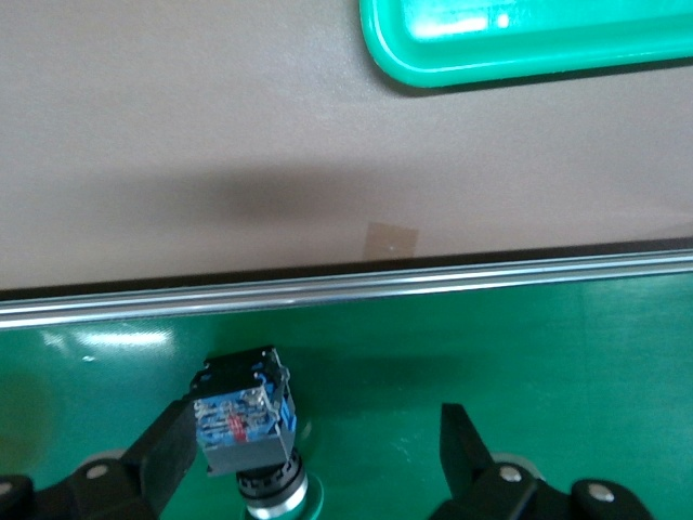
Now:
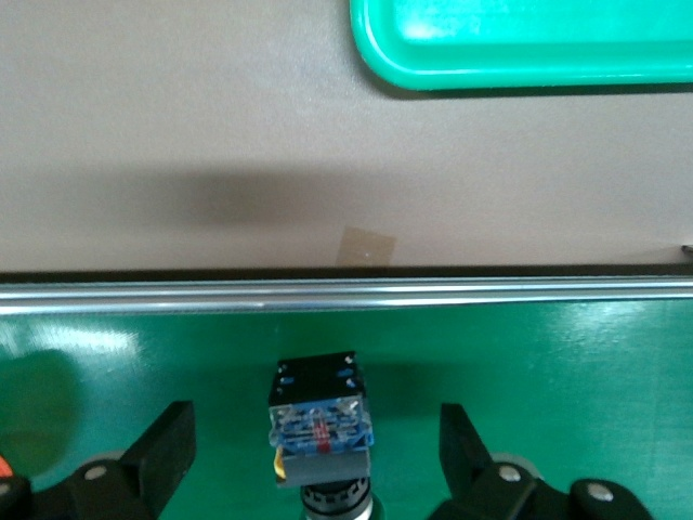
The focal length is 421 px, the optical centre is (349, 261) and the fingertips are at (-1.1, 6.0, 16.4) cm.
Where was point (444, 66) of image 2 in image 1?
[454, 62]
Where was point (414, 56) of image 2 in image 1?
[424, 55]
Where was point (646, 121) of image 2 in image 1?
[663, 97]
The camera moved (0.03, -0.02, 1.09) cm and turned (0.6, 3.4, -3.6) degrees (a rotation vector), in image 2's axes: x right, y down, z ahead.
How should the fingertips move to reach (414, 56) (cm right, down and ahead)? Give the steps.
In image 1: (424, 55)
Lens distortion: small
With the camera's turn undone = (424, 55) rotated by (-0.6, -3.4, 3.6) degrees = (411, 67)
Disparity in y = 67 - 56 = 11 px
Pixels from centre = 67 - 261 = -194 px
Depth = (focal length * move down - pixels from centre * move ahead) / disparity = (421 * (-0.02) - (-194) * 1.09) / 11 = (-8.42 - (-211.46)) / 11 = 203.04 / 11 = 18.5 cm
Right of the camera = (x - centre x) * depth / focal length = (414 - 349) * 18.5 / 421 = 2.9 cm
Down from the camera = (y - centre y) * depth / focal length = (56 - 261) * 18.5 / 421 = -9.0 cm
From the fingertips = (right, down, depth) - fingertips = (2.9, -9.0, 18.5) - (-1.1, 6.0, 16.4) = (4.0, -15.0, 2.1) cm
Between the fingers? no
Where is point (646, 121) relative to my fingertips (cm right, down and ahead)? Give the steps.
In image 1: (663, 97)
Lens distortion: small, but the point shifts too little to triangulate reliably
Depth ≈ 21.9 cm
Right of the camera ≈ 15.7 cm
Down from the camera ≈ -7.4 cm
From the fingertips = (right, down, depth) - fingertips = (15.7, -7.4, 21.9) - (-1.1, 6.0, 16.4) = (16.8, -13.4, 5.5) cm
Between the fingers? no
